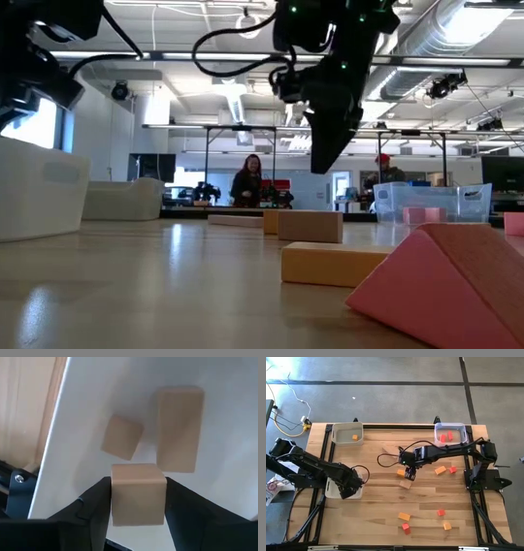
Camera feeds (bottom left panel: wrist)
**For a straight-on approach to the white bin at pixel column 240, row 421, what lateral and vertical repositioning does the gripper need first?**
Right: 8.7 centimeters; up: 3.3 centimeters.

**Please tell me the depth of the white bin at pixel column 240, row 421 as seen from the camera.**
14.2 centimeters.

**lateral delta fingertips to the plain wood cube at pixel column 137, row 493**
Left: 0.2 centimeters.

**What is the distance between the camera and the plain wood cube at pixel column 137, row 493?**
9.3 centimeters.

